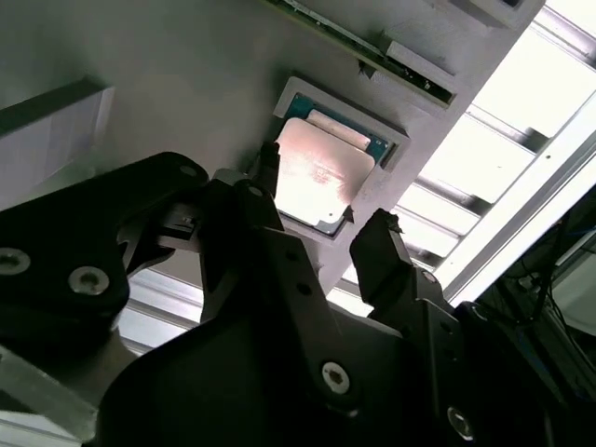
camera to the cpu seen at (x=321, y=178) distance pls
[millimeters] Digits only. 164
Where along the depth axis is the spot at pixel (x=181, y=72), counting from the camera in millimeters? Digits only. 157
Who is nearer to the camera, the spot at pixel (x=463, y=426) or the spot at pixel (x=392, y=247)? spot at pixel (x=463, y=426)
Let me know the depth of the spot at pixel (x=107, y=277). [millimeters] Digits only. 66
